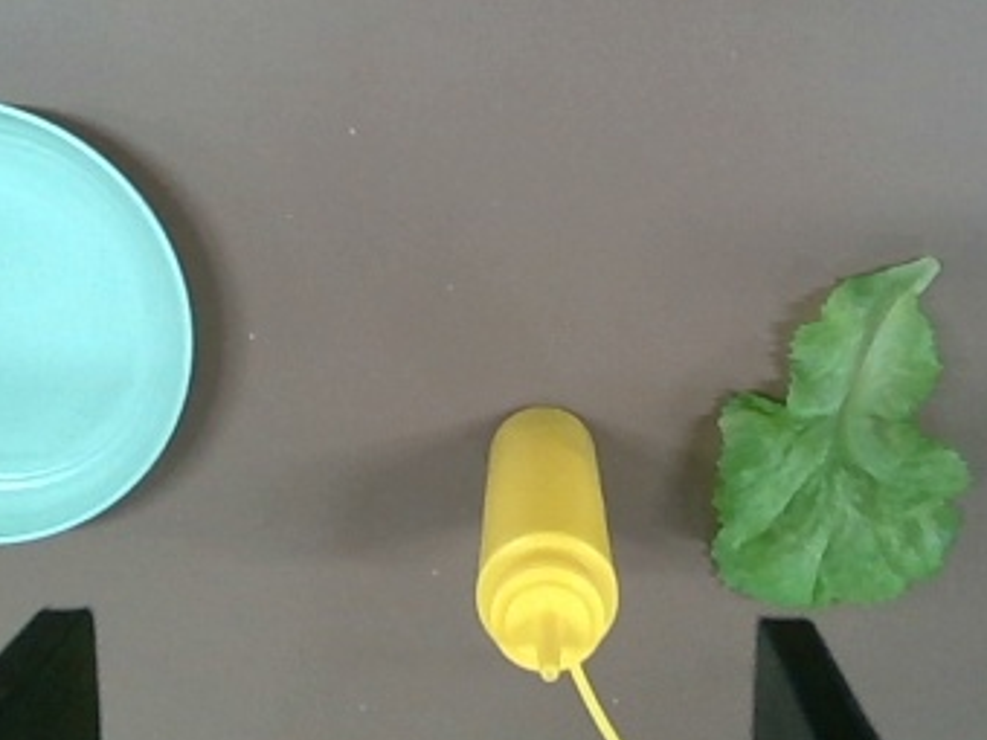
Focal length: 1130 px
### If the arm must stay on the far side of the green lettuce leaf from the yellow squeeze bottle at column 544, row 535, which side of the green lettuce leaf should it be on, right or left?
right

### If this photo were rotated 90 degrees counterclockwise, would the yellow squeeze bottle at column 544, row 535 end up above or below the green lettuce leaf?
below

